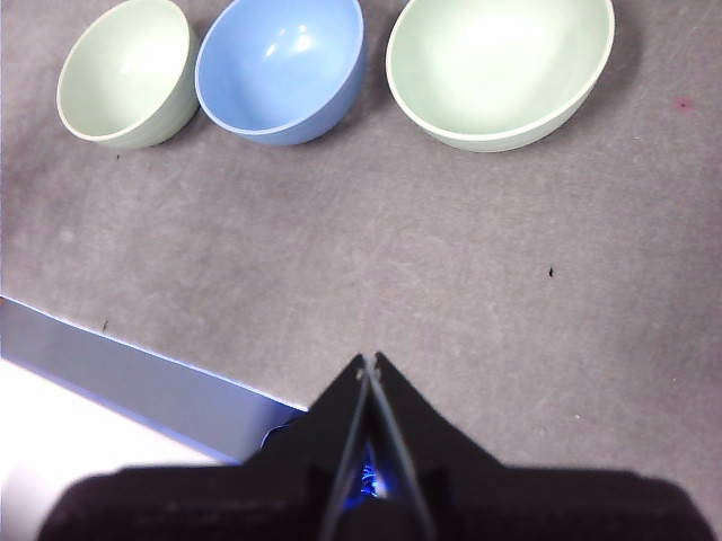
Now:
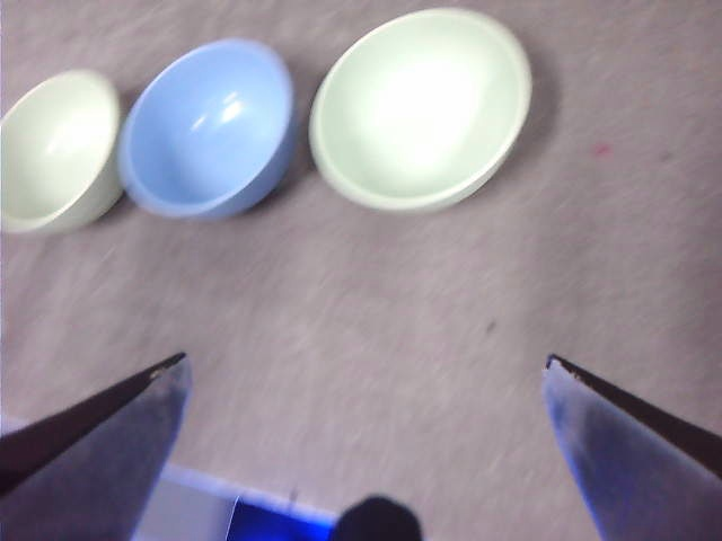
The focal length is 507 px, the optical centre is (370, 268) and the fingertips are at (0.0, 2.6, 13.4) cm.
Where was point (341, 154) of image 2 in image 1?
[410, 90]
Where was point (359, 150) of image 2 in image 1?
[428, 88]
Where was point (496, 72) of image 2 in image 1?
[577, 18]
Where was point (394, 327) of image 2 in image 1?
[450, 264]
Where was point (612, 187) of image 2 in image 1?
[691, 143]
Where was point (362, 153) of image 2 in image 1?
[431, 92]
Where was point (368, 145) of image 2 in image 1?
[437, 84]
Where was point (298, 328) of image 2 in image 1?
[354, 258]
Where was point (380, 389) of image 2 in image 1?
[432, 321]
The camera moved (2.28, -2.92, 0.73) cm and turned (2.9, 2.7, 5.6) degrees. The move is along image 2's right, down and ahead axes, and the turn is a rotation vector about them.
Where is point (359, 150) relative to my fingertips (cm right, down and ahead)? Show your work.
Same point in image 1: (428, 88)
Lens distortion: small
With the camera's turn undone = (428, 88) rotated by (-2.9, -2.7, -5.6) degrees = (387, 113)
Shift in y = 113 - 150 = -37 px
Pixels from centre = 113 - 268 = -155 px
Depth = (focal length * move down - pixels from centre * move ahead) / shift = (507 * (-2.92) - (-155) * 0.73) / (-37) = (-1480.44 - (-113.15)) / (-37) = -1367.29 / (-37) = 37.0 cm
Right of the camera = (x - centre x) * depth / focal length = (359 - 370) * 37.0 / 507 = -0.8 cm
Down from the camera = (y - centre y) * depth / focal length = (150 - 268) * 37.0 / 507 = -8.6 cm
From the fingertips = (right, down, depth) - fingertips = (-0.8, -8.6, 37.0) - (0.0, 2.6, 13.4) = (-0.8, -11.2, 23.6) cm
Between the fingers? no
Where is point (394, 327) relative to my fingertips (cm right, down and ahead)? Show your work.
Same point in image 1: (450, 264)
Lens distortion: small
With the camera's turn undone = (450, 264) rotated by (-2.9, -2.7, -5.6) degrees = (426, 283)
Shift in y = 283 - 327 = -44 px
Pixels from centre = 283 - 268 = 15 px
Depth = (focal length * move down - pixels from centre * move ahead) / shift = (507 * (-2.92) - 15 * 0.73) / (-44) = (-1480.44 - 10.95) / (-44) = -1491.39 / (-44) = 33.9 cm
Right of the camera = (x - centre x) * depth / focal length = (394 - 370) * 33.9 / 507 = 1.6 cm
Down from the camera = (y - centre y) * depth / focal length = (327 - 268) * 33.9 / 507 = 3.9 cm
From the fingertips = (right, down, depth) - fingertips = (1.6, 3.9, 33.9) - (0.0, 2.6, 13.4) = (1.6, 1.3, 20.5) cm
Between the fingers? no
